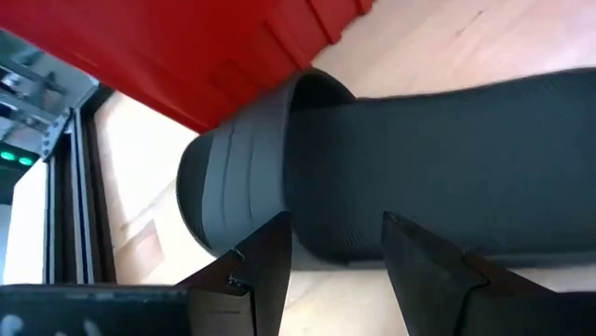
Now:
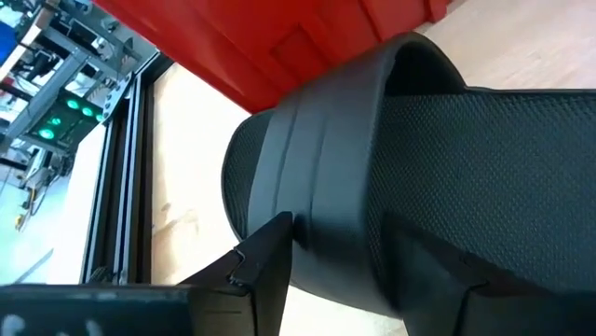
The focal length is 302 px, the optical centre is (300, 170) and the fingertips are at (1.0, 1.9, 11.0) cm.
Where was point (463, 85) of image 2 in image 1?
[351, 97]
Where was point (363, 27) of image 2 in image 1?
[280, 56]
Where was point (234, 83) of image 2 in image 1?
[177, 107]
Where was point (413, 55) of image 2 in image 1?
[311, 81]
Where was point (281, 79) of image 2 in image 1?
[220, 102]
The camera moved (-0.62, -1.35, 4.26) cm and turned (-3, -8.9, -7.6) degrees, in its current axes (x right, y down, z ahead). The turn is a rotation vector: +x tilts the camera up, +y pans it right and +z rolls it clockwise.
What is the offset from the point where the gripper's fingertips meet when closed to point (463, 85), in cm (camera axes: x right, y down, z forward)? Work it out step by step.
Match in image 1: (351, 97)
Lens distortion: small
Without the rotation = (351, 97) rotated by (3, 8.9, 7.6) degrees = (413, 88)
Shift in x = 413 - 463 = -50 px
Pixels from centre = 413 - 300 = 113 px
Depth = (focal length × move right - pixels from centre × move ahead) / shift = (302 × (-0.62) - 113 × 4.26) / (-50) = (-187.24 - 481.38) / (-50) = -668.62 / (-50) = 13.4 cm
Right of the camera = (x - centre x) × depth / focal length = (463 - 300) × 13.4 / 302 = 7.2 cm
Down from the camera = (y - centre y) × depth / focal length = (85 - 170) × 13.4 / 302 = -3.8 cm
From the fingertips = (right, down, depth) - fingertips = (7.2, -3.8, 13.4) - (1.0, 1.9, 11.0) = (6.2, -5.7, 2.4) cm
If I closed now, would that point be between the fingertips? no
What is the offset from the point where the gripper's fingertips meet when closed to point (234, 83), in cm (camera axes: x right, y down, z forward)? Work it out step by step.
Match in image 1: (177, 107)
Lens distortion: small
Without the rotation = (177, 107) rotated by (3, 8.9, 7.6) degrees = (237, 81)
Shift in x = 237 - 234 = 3 px, too small to triangulate
Estimated depth ≈ 17.4 cm
Right of the camera = (x - centre x) × depth / focal length = (234 - 300) × 17.4 / 302 = -3.8 cm
Down from the camera = (y - centre y) × depth / focal length = (83 - 170) × 17.4 / 302 = -5.0 cm
From the fingertips = (right, down, depth) - fingertips = (-3.8, -5.0, 17.4) - (1.0, 1.9, 11.0) = (-4.8, -6.9, 6.4) cm
If I closed now, would that point be between the fingertips? no
